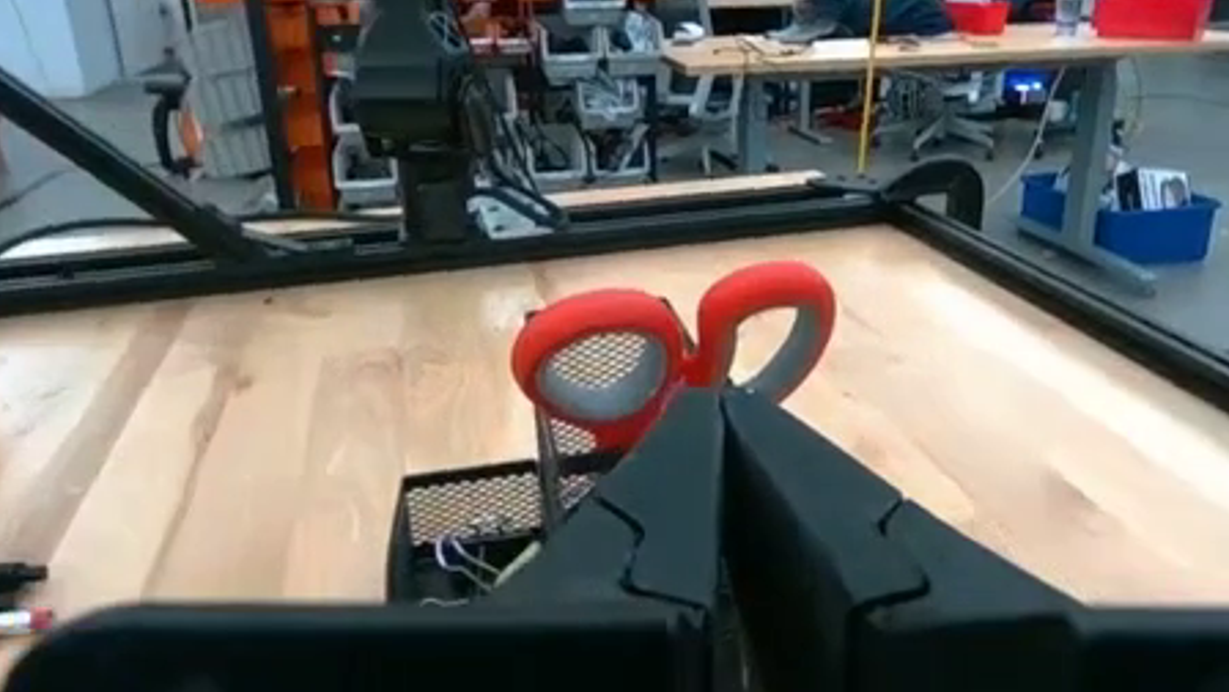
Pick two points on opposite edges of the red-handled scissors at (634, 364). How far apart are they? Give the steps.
Real span ≈ 7.0 cm
Edges: (520, 383), (829, 333)
Apparent span = √((829 − 520)² + (383 − 333)²) = 313 px
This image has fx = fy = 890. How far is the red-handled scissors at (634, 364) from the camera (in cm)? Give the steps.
Depth = focal length × real span / apparent span = 890 × 7.0 / 313 = 19.9 cm
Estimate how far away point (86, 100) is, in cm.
429.1
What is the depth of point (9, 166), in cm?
404.6
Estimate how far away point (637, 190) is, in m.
0.802
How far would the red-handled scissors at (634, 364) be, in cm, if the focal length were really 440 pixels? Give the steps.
Depth = focal length × real span / apparent span = 440 × 7.0 / 313 = 9.8 cm
